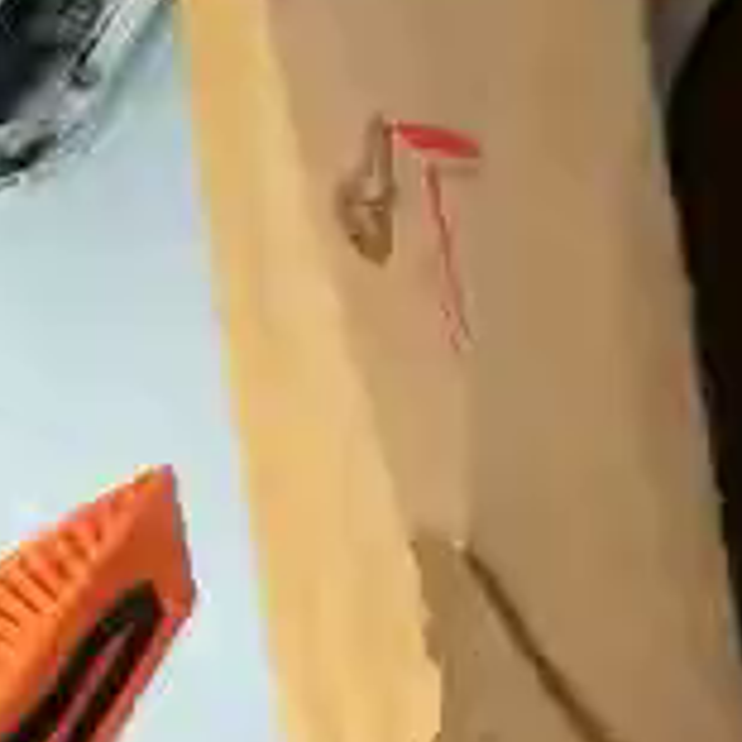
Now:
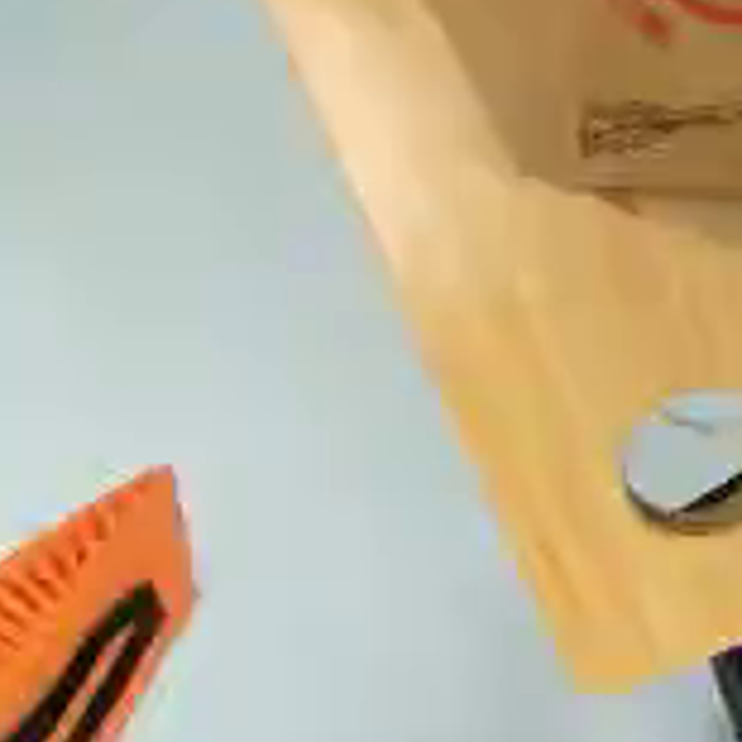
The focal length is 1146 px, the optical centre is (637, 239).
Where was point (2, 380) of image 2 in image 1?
[47, 494]
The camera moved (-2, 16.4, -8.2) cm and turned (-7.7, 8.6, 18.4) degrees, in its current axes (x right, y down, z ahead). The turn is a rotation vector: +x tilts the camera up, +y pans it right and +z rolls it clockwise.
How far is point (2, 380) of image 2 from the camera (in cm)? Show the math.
Same point in image 1: (47, 494)
Lens distortion: small
Without the rotation = (47, 494) rotated by (7.7, -8.6, -18.4) degrees = (-67, 563)
Parallax in y = 563 - 380 = 183 px
Pixels from centre = 563 - 239 = 324 px
Depth = (focal length · move down - pixels from centre · move ahead) / parallax = (1146 · 16.4 - 324 · (-8.2)) / 183 = (18794.4 - (-2656.8)) / 183 = 21451.2 / 183 = 117.2 cm
